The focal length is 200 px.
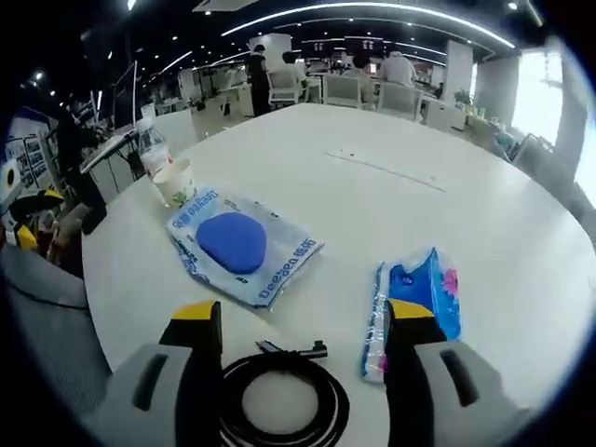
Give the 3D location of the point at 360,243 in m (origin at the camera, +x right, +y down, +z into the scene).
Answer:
(0.076, 0.031, 0.244)

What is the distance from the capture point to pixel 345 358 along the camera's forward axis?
0.14 meters

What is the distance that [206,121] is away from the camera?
3.85 m

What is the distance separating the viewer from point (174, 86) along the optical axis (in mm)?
3598

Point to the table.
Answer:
(447,214)

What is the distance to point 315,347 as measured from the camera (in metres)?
0.14

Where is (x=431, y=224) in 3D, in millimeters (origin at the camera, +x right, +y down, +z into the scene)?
(203, 8, 259)

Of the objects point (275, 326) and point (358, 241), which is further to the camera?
point (358, 241)

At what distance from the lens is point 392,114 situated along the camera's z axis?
5.547 ft

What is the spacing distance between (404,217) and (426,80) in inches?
206.90

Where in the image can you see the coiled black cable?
[284,405]

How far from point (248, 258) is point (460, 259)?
286 millimetres

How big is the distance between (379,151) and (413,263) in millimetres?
350

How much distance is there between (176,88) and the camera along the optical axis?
3.66 metres

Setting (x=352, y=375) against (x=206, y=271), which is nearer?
(x=352, y=375)

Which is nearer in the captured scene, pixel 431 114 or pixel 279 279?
pixel 279 279

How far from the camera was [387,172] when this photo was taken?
374mm

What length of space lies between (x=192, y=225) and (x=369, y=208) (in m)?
0.27

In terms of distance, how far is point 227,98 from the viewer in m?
3.89
